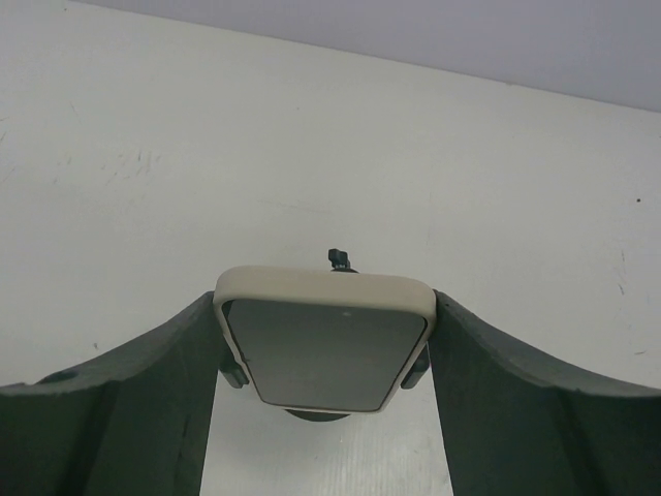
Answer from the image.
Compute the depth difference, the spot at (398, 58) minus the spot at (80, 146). About 109 mm.
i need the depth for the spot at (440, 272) About 420 mm.
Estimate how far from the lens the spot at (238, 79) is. About 502 mm.
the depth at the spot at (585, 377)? About 74 mm.
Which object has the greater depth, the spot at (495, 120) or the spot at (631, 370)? The spot at (495, 120).
